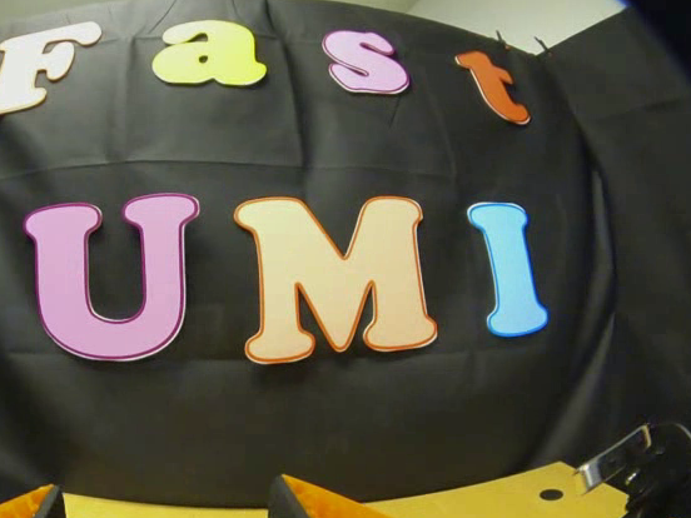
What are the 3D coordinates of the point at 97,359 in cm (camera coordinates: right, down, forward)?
(-38.2, 18.0, 51.7)

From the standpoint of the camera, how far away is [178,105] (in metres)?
0.674

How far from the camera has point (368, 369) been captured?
2.181 feet

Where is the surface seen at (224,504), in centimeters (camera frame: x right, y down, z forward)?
(-16.6, 48.1, 55.2)

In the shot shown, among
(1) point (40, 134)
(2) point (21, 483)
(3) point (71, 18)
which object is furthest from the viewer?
(3) point (71, 18)

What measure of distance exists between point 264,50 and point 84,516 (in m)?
1.082

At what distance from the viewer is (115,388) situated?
0.519 m

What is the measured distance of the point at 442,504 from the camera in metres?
0.610

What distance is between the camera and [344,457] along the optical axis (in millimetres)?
634

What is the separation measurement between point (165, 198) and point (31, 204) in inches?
9.96

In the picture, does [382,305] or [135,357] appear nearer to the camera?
[135,357]

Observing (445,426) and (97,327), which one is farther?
(445,426)

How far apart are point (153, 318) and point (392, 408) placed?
1.470 feet

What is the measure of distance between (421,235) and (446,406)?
13.49 inches

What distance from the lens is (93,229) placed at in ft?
1.806

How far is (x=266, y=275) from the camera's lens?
0.633 meters

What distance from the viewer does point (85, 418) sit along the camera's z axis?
493mm

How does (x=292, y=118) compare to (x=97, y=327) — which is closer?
(x=97, y=327)

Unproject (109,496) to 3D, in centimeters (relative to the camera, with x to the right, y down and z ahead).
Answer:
(-36.4, 47.0, 48.4)

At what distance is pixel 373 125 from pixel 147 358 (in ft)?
2.163

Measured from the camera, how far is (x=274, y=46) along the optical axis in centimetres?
77.4

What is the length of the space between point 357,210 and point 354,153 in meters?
0.138

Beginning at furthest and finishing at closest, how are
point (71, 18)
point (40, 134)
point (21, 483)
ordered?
point (71, 18) → point (40, 134) → point (21, 483)
